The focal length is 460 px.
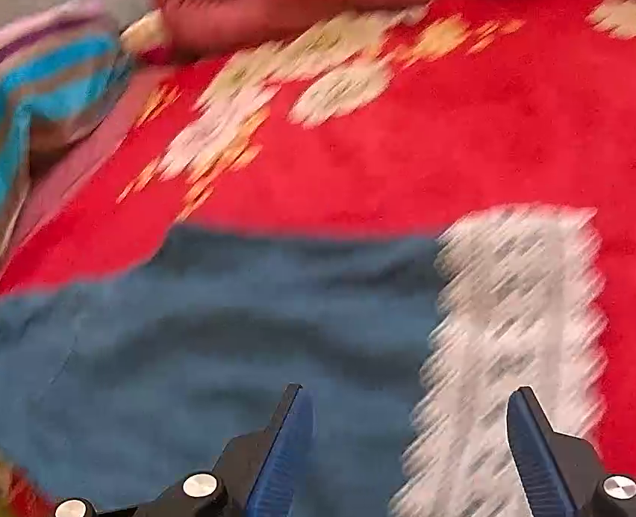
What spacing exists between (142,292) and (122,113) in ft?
2.001

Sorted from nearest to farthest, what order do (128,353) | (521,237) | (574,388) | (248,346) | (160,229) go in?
1. (574,388)
2. (521,237)
3. (248,346)
4. (128,353)
5. (160,229)

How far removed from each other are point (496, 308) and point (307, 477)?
0.107 m

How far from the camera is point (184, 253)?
32.6cm

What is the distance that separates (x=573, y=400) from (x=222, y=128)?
48.6 cm

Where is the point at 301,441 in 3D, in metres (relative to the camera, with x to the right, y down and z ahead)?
(-0.005, 0.045, 0.108)

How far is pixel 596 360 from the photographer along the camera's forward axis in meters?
0.147

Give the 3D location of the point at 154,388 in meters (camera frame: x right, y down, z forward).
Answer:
(-0.099, 0.073, 0.252)

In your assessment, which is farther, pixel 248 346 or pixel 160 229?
pixel 160 229

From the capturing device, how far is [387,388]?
0.609 ft

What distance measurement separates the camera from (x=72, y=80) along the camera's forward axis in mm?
726

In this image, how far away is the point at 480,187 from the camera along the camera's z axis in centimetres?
26.4

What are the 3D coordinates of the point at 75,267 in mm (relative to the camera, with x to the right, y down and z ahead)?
(-279, 6, 473)

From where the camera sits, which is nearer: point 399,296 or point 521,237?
point 521,237

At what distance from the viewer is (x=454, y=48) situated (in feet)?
1.358

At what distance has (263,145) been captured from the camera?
44.0 centimetres

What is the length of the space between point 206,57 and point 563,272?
87.2 cm

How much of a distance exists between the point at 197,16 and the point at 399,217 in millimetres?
758

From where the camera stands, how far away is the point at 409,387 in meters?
0.181

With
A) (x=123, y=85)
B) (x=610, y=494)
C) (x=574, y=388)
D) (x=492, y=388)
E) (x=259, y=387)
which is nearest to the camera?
(x=610, y=494)

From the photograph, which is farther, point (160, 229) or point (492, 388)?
point (160, 229)

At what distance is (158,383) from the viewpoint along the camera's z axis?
25.2 centimetres

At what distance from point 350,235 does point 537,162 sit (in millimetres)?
124
